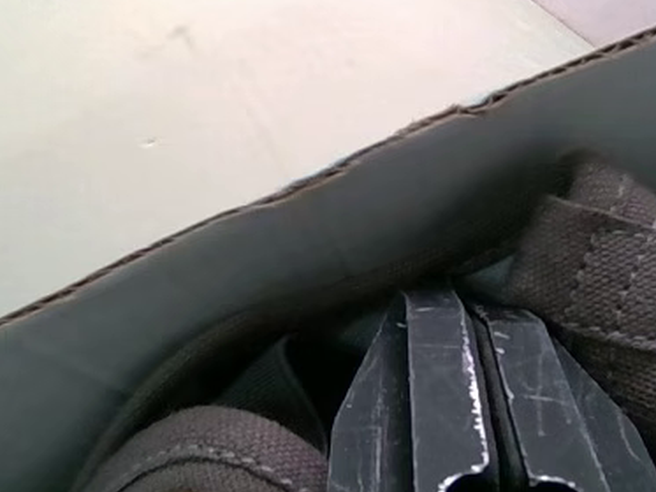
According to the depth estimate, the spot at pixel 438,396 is 2.7 in from the camera.
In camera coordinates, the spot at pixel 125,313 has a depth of 3.3 in.
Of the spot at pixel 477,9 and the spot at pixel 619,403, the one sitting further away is the spot at pixel 477,9.
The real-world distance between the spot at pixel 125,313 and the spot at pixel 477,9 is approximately 5.7 in.
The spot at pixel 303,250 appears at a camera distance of 3.4 in.
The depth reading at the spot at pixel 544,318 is 3.3 in.
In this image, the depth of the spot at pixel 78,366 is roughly 3.5 in.
